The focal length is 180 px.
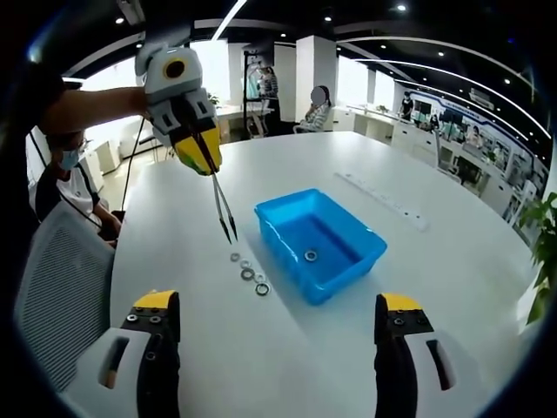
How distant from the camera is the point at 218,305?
19.6 centimetres

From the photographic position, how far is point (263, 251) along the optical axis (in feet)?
0.89

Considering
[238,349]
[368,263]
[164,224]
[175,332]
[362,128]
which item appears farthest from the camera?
[362,128]

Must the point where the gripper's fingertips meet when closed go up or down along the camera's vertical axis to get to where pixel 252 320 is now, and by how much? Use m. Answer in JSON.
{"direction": "down", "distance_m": 0.062}

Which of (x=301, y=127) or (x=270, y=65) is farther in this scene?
(x=301, y=127)

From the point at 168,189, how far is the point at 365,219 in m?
0.49

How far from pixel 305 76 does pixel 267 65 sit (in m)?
2.66

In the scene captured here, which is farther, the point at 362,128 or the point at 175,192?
the point at 362,128

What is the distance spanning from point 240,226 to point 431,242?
14.87 inches

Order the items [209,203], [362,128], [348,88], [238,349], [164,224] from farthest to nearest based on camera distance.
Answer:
[348,88], [362,128], [209,203], [164,224], [238,349]

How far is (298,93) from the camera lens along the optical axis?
3724 mm

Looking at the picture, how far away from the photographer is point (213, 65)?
2725 mm

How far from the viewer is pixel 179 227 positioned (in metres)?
0.31

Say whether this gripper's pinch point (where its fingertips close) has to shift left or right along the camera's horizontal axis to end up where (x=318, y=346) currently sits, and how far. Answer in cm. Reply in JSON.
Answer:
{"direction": "right", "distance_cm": 3.8}

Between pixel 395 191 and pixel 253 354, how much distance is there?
1.618ft

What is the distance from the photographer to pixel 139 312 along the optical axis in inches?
2.62

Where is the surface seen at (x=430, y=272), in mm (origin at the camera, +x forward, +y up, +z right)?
(220, -100, 254)

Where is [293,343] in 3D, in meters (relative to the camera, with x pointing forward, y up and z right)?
(0.161, -0.141, 0.015)

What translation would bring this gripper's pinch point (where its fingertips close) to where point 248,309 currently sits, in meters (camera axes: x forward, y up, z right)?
(0.070, -0.054, -0.041)

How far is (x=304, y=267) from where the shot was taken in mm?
190

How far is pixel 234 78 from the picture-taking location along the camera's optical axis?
3075 millimetres

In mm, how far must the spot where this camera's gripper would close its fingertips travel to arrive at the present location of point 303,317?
89

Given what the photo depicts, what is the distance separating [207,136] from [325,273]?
0.733 feet

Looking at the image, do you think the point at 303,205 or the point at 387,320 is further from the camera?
the point at 303,205

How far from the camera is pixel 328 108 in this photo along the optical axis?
1788 millimetres

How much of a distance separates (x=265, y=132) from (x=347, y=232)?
231.8cm

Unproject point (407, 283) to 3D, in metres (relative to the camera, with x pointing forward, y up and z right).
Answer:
(0.212, -0.106, 0.192)
